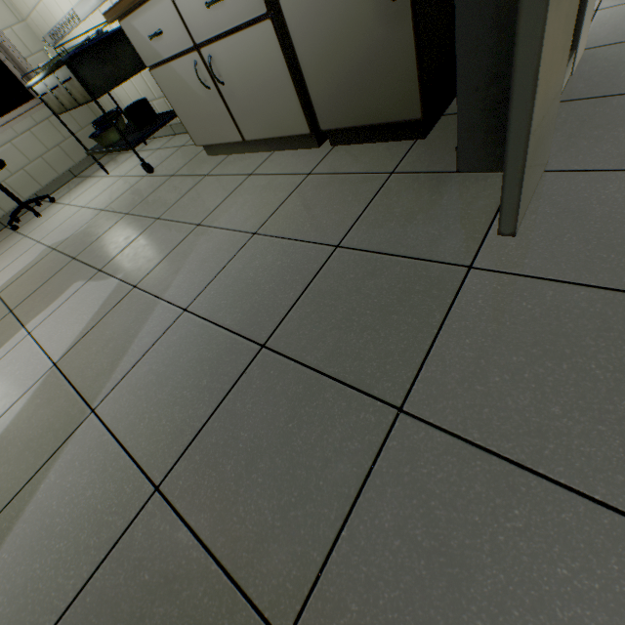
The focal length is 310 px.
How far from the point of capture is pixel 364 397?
0.82 meters

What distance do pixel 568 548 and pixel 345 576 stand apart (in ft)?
1.30

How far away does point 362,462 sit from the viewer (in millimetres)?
728

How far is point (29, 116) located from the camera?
3.63 meters

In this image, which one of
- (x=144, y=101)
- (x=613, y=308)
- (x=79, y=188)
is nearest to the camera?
(x=613, y=308)

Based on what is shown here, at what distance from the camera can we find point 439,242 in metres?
1.07

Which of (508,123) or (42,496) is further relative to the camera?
(42,496)

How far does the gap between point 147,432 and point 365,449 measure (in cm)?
72

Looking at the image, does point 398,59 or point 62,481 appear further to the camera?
point 398,59

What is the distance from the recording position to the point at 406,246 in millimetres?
1113

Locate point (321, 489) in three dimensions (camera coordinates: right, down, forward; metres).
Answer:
(0.02, 0.41, 0.72)

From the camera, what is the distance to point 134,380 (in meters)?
1.19

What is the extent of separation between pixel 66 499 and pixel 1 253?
3293 mm

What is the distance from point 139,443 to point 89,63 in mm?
2894

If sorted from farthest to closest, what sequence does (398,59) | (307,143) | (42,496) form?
(307,143) > (398,59) > (42,496)

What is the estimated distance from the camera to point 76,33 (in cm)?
312

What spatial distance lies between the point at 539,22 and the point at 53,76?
3.43 metres

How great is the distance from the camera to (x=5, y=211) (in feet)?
12.0

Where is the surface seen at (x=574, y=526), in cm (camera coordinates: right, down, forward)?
(46, 37, 54)

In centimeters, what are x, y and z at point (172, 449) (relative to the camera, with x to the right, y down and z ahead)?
(-42, 41, 94)

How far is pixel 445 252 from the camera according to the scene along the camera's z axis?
1031mm

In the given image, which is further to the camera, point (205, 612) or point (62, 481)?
point (62, 481)

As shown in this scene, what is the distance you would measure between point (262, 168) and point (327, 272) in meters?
1.22
